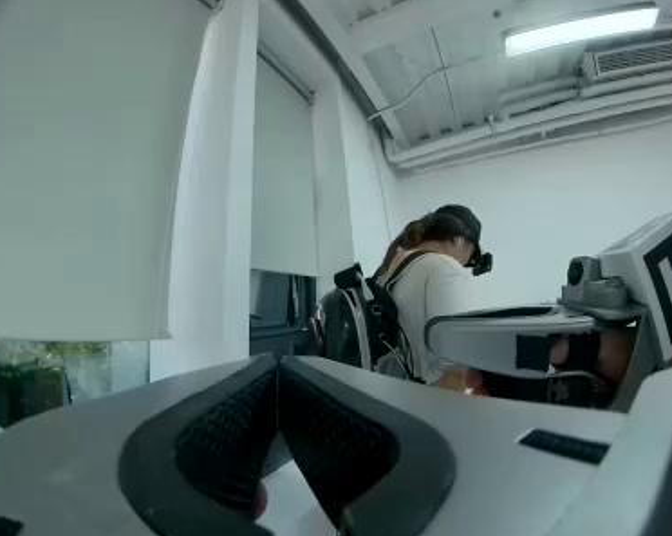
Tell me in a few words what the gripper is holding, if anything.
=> Nothing clearly visible
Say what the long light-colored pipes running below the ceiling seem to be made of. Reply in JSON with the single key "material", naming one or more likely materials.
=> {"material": "metal or plastic"}
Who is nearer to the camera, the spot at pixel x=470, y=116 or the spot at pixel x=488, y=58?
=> spot at pixel x=488, y=58
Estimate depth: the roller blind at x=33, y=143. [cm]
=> 30.4
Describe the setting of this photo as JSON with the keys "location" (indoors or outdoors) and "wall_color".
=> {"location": "indoors", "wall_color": "white"}
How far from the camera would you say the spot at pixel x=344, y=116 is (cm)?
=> 148.8
